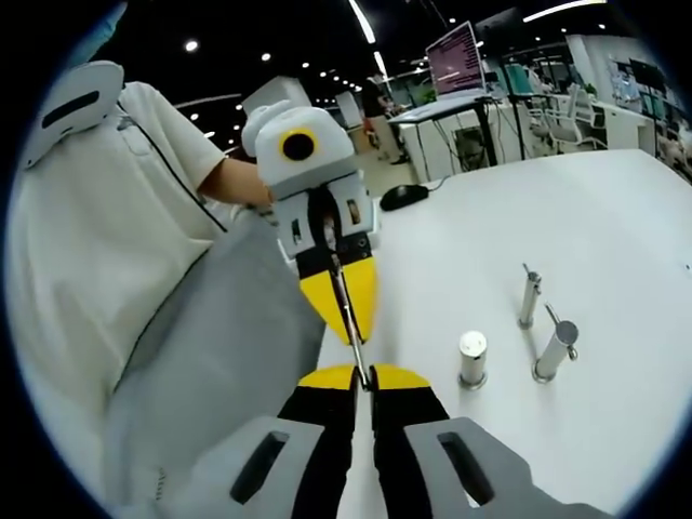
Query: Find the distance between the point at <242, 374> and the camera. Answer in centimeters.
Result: approximately 20 cm
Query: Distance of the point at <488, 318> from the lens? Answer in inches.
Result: approximately 8 in
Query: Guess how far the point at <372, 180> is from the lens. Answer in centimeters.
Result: approximately 335 cm
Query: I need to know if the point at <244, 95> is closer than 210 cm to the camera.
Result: no
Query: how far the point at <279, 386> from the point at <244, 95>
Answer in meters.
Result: approximately 5.35 m
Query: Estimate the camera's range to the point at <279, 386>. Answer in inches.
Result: approximately 9 in
